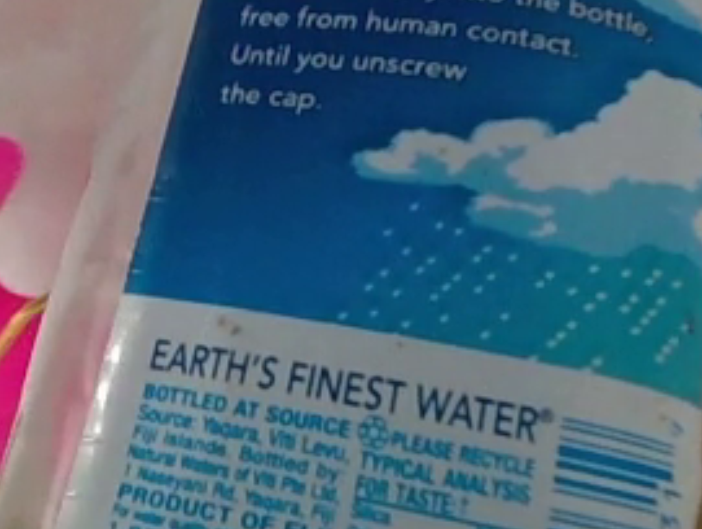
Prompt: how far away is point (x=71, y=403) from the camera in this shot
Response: 7.0 cm

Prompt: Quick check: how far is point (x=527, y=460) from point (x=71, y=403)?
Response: 3.0 cm

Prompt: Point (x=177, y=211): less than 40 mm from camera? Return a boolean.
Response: False

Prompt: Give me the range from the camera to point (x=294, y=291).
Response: 6.7 cm

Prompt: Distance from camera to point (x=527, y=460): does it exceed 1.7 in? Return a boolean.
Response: True

